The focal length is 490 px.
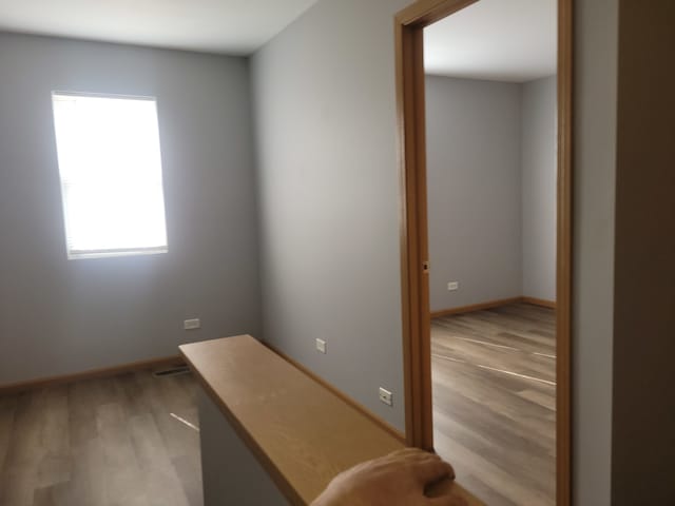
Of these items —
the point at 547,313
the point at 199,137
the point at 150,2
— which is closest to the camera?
the point at 150,2

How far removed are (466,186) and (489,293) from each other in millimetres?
1367

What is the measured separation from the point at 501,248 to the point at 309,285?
3196mm

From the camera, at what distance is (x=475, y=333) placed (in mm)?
4992

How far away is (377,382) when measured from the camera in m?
3.00

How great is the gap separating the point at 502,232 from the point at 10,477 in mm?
5326

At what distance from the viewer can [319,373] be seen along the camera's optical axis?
12.3 feet

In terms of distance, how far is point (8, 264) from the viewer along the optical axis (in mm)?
3787

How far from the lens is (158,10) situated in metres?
3.30

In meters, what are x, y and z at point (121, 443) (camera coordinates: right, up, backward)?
(-1.32, -1.17, -3.02)

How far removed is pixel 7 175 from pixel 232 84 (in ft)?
6.46

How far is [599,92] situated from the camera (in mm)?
1569

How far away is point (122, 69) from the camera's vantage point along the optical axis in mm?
4051

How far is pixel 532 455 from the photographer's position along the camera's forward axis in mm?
2627

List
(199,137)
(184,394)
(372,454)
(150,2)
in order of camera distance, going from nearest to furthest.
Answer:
(372,454)
(150,2)
(184,394)
(199,137)

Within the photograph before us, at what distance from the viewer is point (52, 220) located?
3.89 metres

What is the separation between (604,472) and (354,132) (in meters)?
2.16

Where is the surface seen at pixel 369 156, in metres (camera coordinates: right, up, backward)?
(0.19, 0.57, -2.89)

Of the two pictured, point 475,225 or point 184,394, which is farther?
point 475,225

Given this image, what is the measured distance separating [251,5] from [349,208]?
153 cm

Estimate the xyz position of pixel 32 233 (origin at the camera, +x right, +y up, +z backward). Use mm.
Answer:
(-2379, 152, -3840)

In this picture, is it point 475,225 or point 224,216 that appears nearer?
point 224,216
